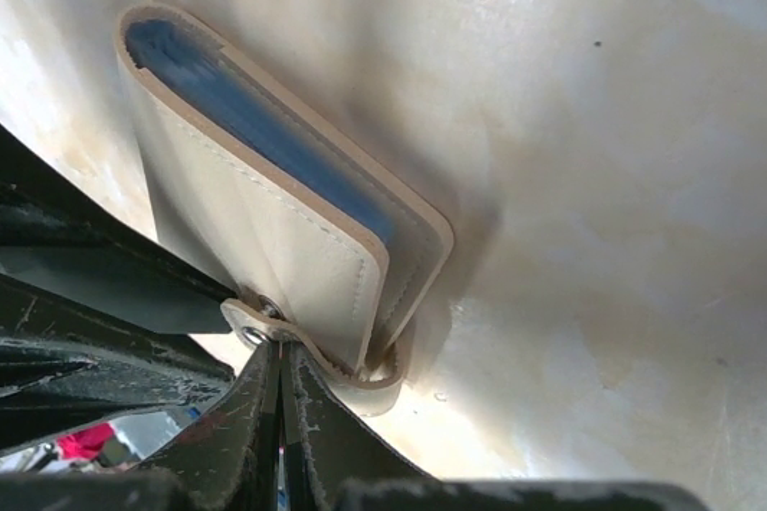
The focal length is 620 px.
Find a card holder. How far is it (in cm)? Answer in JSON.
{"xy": [288, 215], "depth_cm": 11.3}
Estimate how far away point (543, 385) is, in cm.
11.3
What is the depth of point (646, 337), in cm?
8.8
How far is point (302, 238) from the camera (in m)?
0.114
